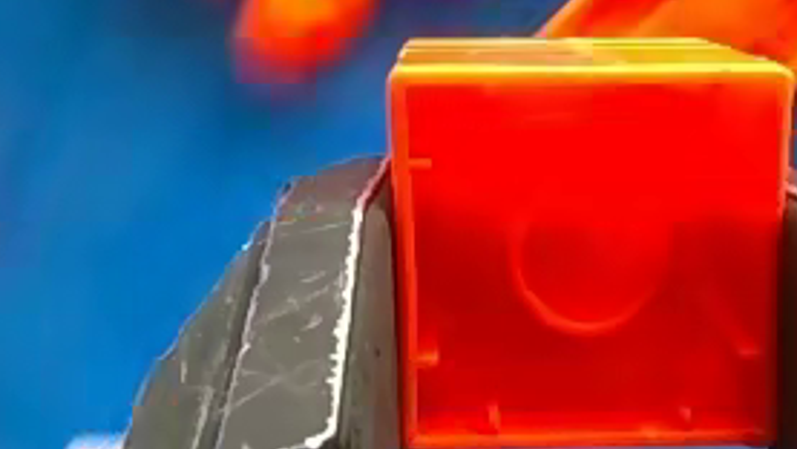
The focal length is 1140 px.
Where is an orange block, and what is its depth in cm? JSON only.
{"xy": [585, 243], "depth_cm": 9.0}
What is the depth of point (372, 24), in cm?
19.7
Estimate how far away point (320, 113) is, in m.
0.199
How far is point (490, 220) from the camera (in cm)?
9.0
